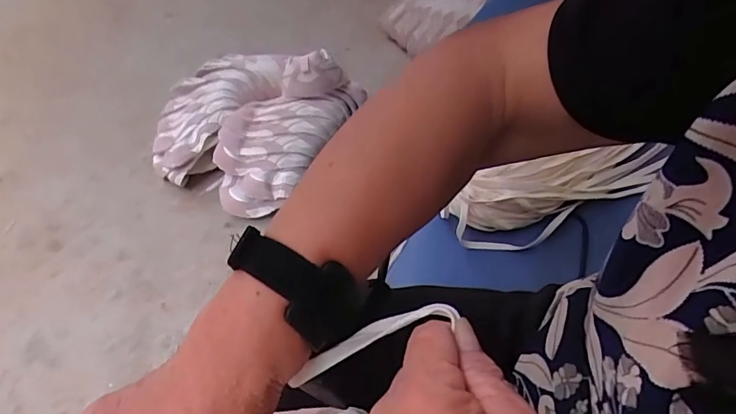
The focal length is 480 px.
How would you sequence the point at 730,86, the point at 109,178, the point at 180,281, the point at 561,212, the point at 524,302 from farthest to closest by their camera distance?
the point at 109,178
the point at 180,281
the point at 561,212
the point at 524,302
the point at 730,86

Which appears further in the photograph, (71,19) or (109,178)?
(71,19)

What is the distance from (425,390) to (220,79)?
1.007 meters

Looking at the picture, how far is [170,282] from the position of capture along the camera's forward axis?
88.3cm

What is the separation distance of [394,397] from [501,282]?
0.422m

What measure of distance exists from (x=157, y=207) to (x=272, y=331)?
89.6 cm

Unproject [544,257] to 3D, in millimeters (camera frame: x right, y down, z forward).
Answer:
(212, 61, 578)

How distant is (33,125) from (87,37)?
0.285m

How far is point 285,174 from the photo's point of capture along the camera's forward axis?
0.949 metres

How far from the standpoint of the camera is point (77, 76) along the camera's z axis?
116.3cm

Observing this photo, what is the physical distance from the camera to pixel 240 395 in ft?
0.684

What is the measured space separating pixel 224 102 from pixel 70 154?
1.238ft

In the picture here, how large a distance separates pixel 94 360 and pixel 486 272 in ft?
2.197

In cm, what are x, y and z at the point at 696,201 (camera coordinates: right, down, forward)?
(14.2, -0.3, 20.8)

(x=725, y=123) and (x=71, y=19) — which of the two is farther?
(x=71, y=19)

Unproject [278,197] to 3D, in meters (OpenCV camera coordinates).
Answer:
(-0.177, -0.018, 0.947)

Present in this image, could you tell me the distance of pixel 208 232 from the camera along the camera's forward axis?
0.953 meters

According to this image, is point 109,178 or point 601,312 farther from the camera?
point 109,178

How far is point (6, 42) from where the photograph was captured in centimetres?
118.0

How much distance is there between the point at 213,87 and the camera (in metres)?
1.049

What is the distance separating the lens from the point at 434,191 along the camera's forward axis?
0.849ft

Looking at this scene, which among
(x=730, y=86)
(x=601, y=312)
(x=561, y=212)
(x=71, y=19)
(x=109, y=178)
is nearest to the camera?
(x=730, y=86)

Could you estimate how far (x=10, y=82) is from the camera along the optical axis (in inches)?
45.85
